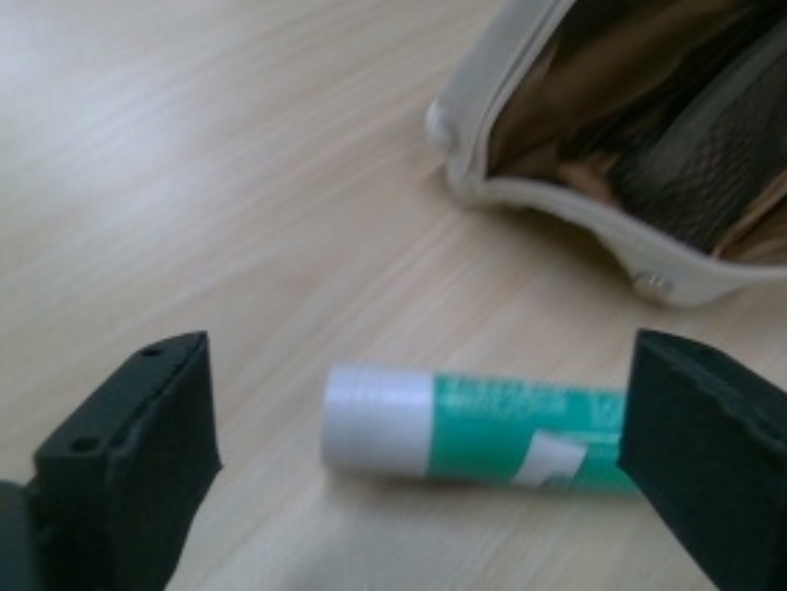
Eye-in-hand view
How wide does the white cap seen at 379,401 measure? No need to be exact.
Answer:
26 mm
Camera-wise, the green-and-white glue stick seen at 415,424 or the pouch seen at 712,124, which is closer?
Answer:
the green-and-white glue stick
For this image, determine the depth of the white cap seen at 379,401. No need to be exact.
Answer:
145 mm
